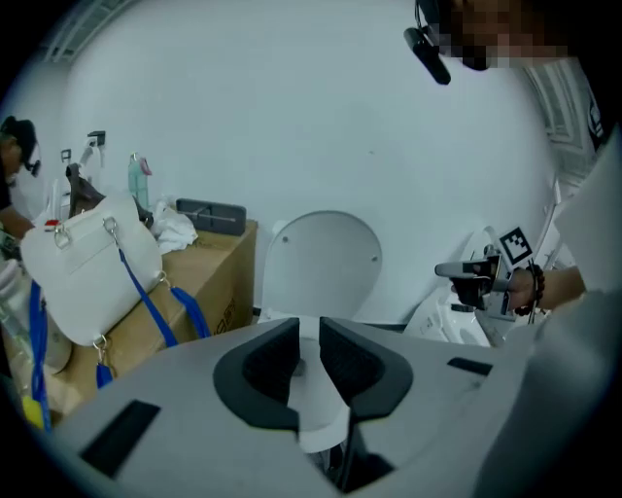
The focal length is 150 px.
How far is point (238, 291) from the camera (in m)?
0.525
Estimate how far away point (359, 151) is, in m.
0.502
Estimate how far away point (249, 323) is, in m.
0.767
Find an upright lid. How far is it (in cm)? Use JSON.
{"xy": [321, 264], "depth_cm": 44.5}
